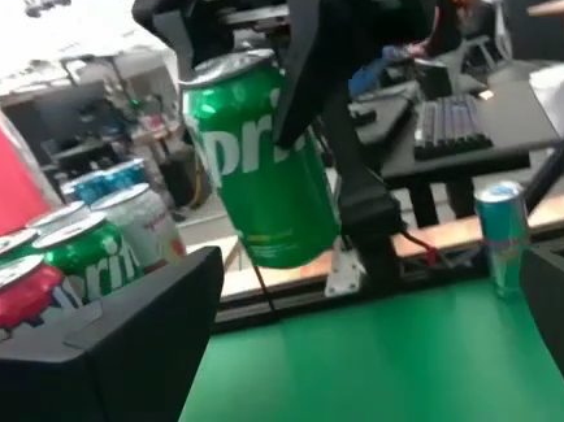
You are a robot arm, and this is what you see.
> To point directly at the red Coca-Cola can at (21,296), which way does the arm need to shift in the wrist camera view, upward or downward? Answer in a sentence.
Shift down.
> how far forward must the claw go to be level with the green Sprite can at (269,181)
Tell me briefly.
0.119 m along the approach axis.
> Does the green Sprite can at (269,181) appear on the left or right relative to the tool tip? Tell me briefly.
Easy: left.
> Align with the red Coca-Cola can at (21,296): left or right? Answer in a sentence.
I'd say left.
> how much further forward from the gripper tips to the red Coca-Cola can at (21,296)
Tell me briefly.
0.116 m.
